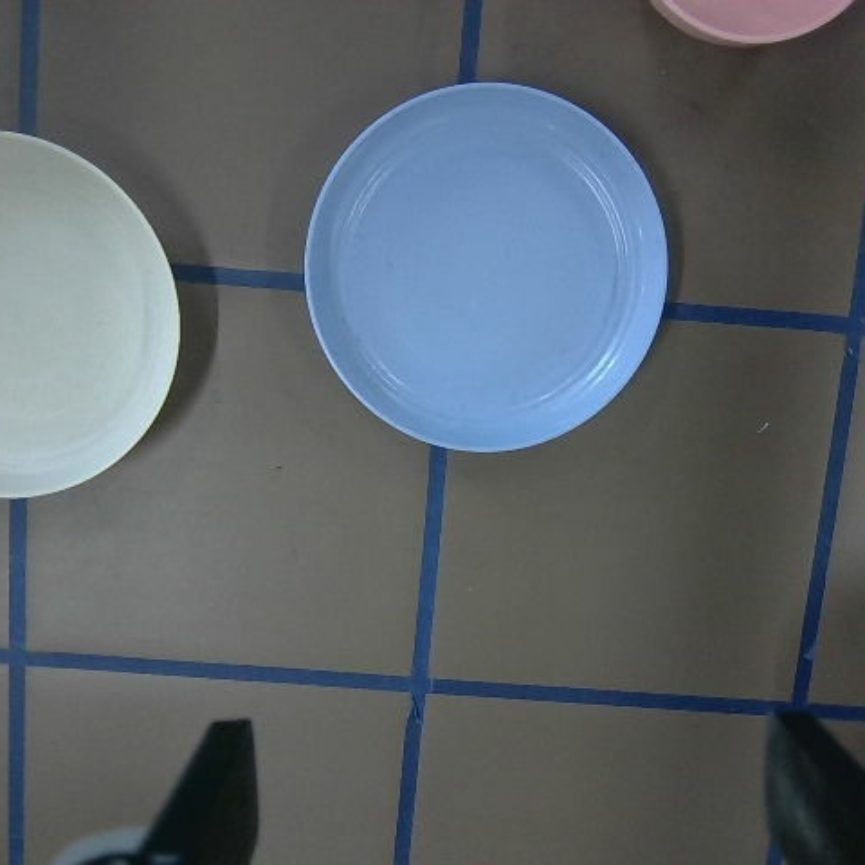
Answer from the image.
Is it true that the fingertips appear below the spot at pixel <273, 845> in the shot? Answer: No.
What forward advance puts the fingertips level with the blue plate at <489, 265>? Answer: 33.7 cm.
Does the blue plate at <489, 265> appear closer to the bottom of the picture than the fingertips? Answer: No.
